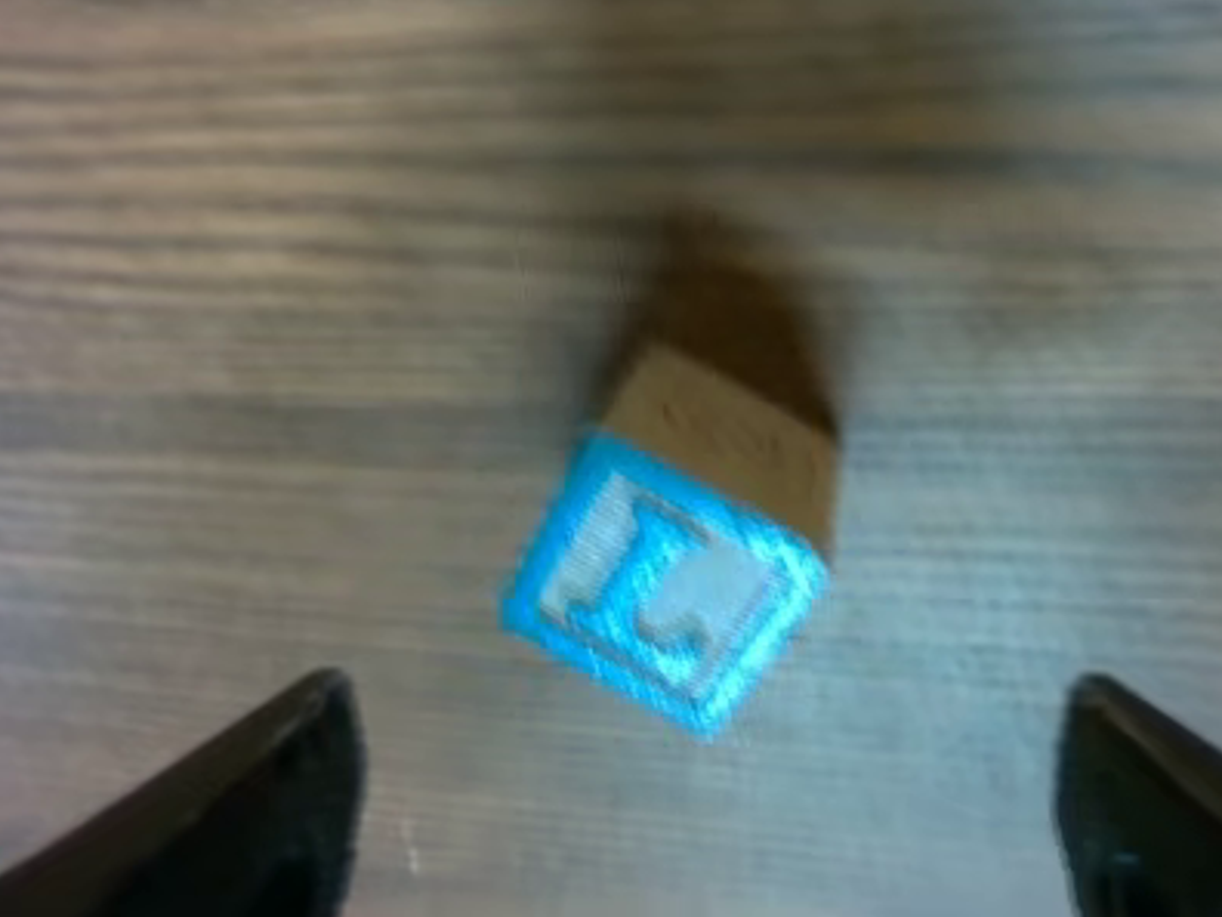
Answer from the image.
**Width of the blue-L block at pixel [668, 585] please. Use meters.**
~0.029 meters.

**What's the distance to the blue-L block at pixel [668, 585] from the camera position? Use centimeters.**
~11.0 centimeters.

